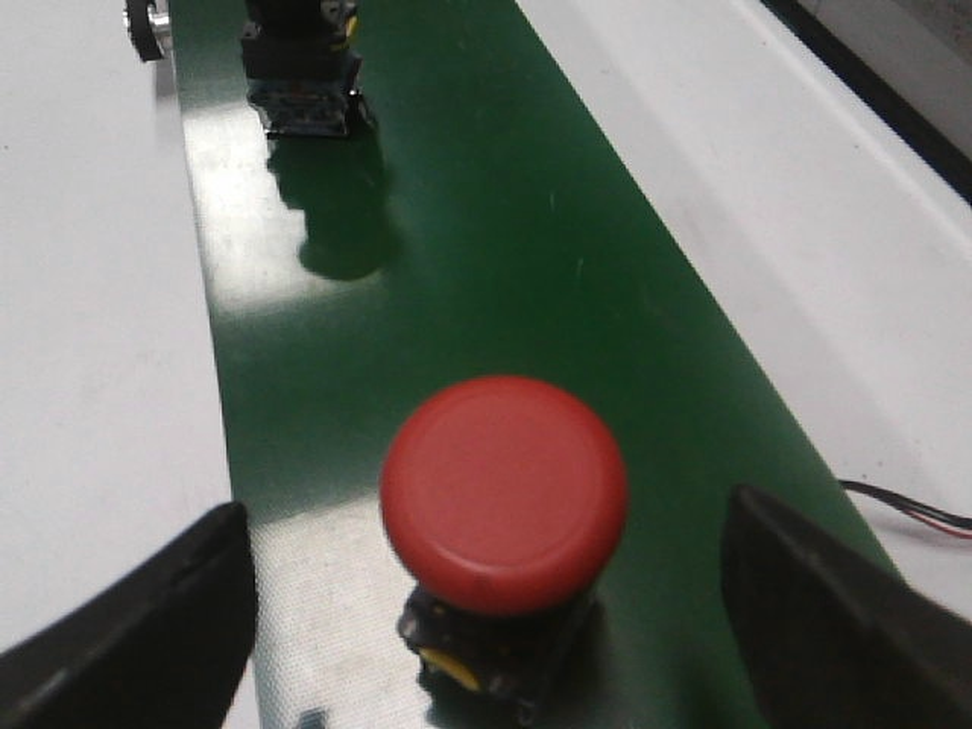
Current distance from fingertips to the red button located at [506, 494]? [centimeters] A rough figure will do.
1 centimeter.
